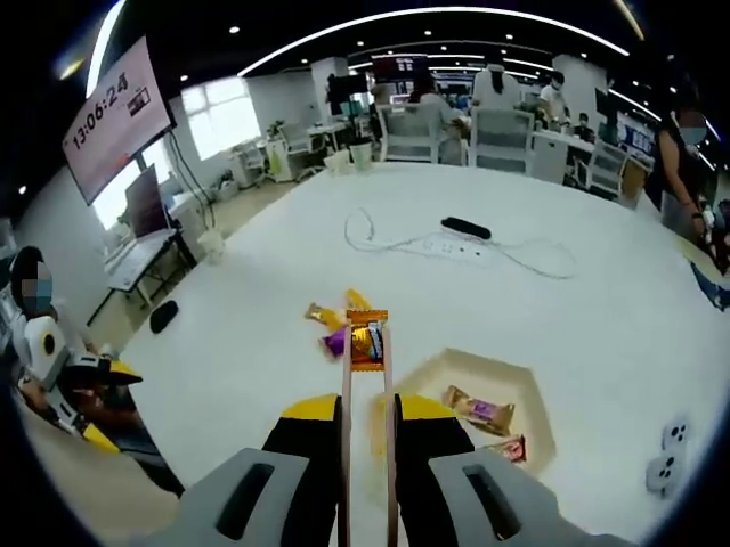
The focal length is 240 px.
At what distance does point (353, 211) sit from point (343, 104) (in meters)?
3.49

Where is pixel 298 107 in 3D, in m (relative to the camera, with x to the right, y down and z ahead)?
(-1.733, -4.329, 4.666)

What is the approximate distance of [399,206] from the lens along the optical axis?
0.62 meters

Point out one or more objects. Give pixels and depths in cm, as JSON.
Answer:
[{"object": "tray", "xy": [526, 393], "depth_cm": 21.8}]

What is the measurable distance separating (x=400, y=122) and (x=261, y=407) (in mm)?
2137

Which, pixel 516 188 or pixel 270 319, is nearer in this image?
pixel 270 319

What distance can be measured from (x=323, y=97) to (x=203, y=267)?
6123 millimetres

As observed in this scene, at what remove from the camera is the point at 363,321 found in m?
0.15

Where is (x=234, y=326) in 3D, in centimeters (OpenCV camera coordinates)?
(-24.9, 8.3, 39.6)

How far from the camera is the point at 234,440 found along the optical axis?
0.783 ft

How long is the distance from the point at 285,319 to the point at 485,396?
326 millimetres

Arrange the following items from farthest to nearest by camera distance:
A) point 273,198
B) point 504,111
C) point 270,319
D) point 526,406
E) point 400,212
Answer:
point 273,198 → point 504,111 → point 400,212 → point 270,319 → point 526,406

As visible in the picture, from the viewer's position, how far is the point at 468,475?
4.7cm

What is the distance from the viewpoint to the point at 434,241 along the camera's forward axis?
48.7cm

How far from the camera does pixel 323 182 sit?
34.71 inches

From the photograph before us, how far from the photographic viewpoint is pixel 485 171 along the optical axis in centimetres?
77.0

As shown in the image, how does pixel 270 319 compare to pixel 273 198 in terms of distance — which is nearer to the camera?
pixel 270 319

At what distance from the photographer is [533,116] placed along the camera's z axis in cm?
101.3
